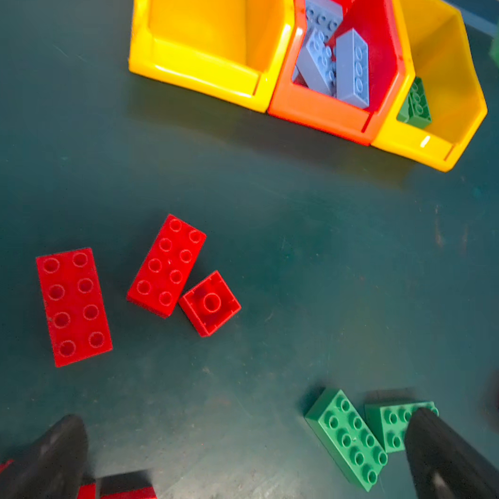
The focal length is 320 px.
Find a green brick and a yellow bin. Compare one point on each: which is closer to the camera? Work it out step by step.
Green brick: at (335, 421), depth ≈ 23.9 cm
Yellow bin: at (212, 6), depth ≈ 32.8 cm
Comparison: 23.9 < 32.8
Answer: green brick
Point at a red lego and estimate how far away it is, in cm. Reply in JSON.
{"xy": [68, 276], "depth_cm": 19.8}
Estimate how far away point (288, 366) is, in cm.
25.7
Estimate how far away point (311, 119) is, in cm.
29.6
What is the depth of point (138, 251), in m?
0.236
